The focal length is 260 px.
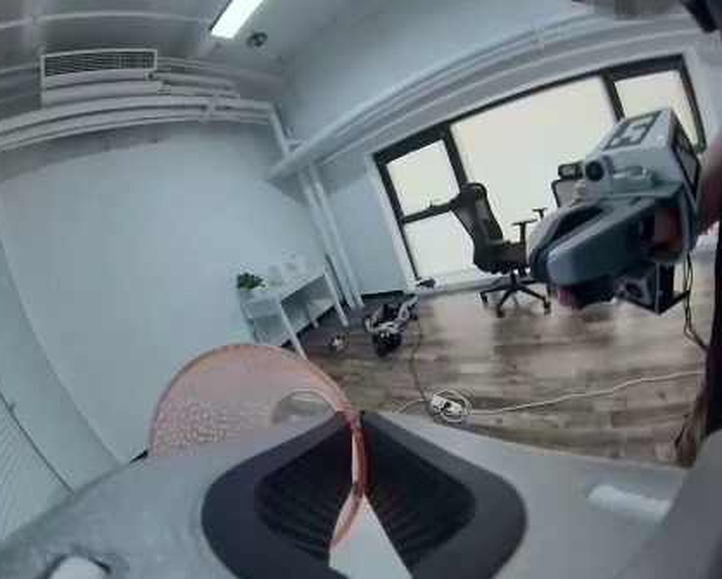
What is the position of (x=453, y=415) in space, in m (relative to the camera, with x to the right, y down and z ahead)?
(0.527, 0.723, 1.366)

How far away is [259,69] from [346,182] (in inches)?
71.20

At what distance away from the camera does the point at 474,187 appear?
2172 millimetres

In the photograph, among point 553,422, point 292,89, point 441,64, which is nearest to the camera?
point 553,422

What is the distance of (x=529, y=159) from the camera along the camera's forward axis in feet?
7.555

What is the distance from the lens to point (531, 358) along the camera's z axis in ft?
4.976

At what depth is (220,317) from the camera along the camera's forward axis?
8.202 ft

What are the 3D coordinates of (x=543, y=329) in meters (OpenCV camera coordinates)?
(1.365, 0.301, 1.719)

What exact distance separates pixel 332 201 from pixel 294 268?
1135 mm

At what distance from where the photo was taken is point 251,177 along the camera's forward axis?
2.913 m

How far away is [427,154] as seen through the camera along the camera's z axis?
9.276 ft

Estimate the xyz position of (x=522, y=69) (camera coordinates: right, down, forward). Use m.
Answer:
(1.589, -2.154, 1.859)

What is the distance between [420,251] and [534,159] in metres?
1.735

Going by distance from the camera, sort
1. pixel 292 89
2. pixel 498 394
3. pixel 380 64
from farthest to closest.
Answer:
pixel 292 89 > pixel 380 64 > pixel 498 394

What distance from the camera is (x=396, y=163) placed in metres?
3.049

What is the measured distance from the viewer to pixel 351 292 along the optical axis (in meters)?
3.616

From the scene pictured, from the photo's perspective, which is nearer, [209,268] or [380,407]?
[380,407]

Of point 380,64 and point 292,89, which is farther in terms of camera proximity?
point 292,89

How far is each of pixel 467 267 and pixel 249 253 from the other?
2637 millimetres

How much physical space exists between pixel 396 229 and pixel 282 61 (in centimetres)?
263.6

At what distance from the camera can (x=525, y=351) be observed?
1.597 m

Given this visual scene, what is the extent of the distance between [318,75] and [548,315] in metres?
3.475

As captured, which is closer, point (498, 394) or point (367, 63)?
point (498, 394)
